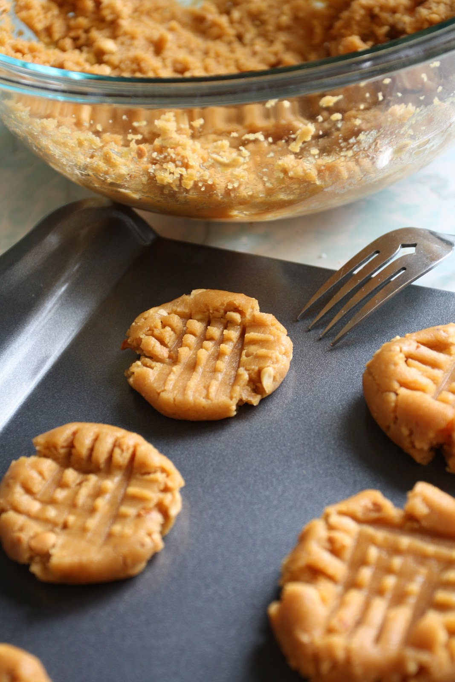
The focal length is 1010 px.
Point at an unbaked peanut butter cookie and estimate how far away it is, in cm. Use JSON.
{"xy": [207, 354], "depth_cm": 32.2}
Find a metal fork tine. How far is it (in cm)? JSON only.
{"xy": [354, 266], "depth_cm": 34.0}
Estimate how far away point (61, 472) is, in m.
0.297
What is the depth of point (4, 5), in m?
0.391
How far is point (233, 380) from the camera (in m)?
0.316
